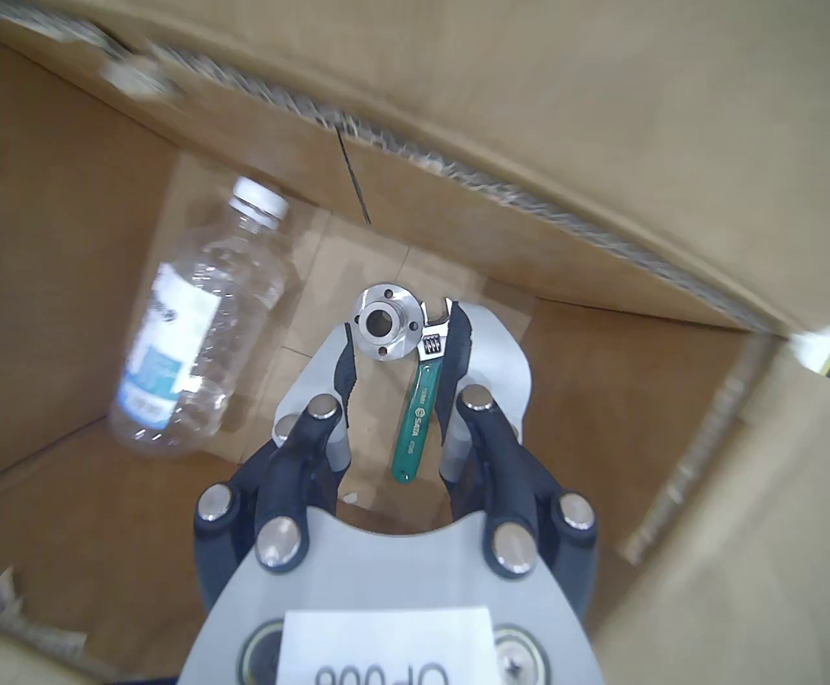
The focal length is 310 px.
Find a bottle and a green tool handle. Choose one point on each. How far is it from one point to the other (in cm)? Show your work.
Bottle: at (211, 298), depth ≈ 17.7 cm
Green tool handle: at (422, 393), depth ≈ 24.4 cm
Offset across the image ≈ 14.0 cm
Depth offset = 24.4 - 17.7 = 6.7 cm
Straight-line distance = sqrt(offset across the image^2 + depth offset^2) = sqrt(14.0^2 + 6.7^2) = 15.5 cm
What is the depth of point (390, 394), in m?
0.25
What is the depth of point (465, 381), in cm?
9.5
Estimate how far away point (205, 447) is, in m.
0.26
